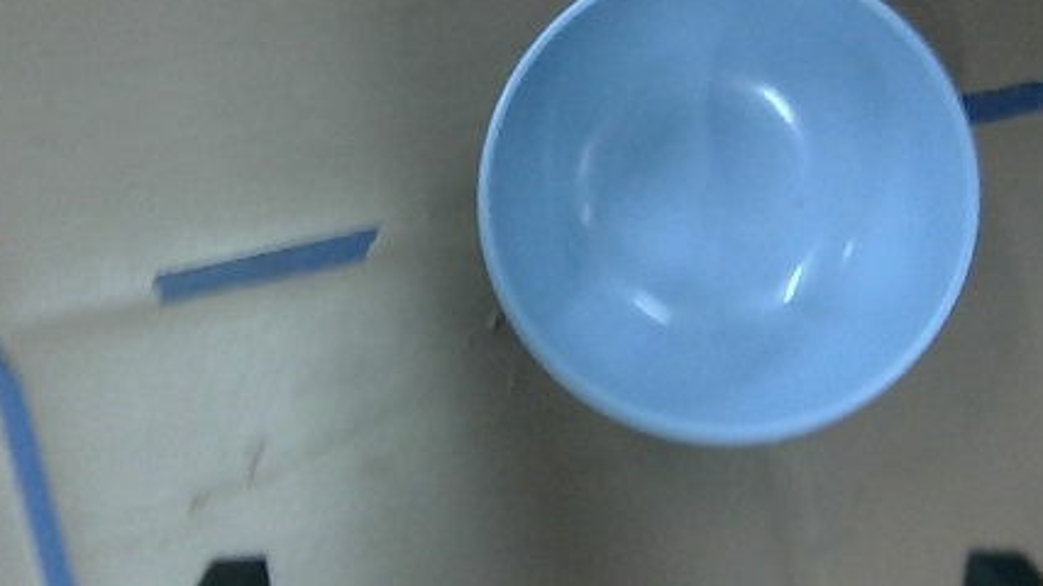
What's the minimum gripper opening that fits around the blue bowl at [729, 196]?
133 mm

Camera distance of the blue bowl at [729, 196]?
351 mm

